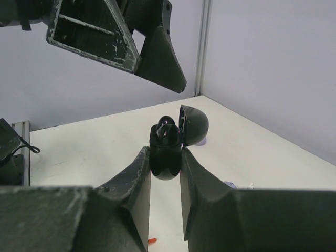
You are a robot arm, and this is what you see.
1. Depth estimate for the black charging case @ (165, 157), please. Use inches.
4.8 in
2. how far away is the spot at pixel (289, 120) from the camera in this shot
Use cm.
64.6 cm
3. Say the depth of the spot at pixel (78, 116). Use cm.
78.7 cm
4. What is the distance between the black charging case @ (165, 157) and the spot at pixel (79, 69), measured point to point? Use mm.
705 mm
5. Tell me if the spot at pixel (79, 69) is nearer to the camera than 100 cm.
yes
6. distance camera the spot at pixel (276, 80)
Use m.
0.654 m
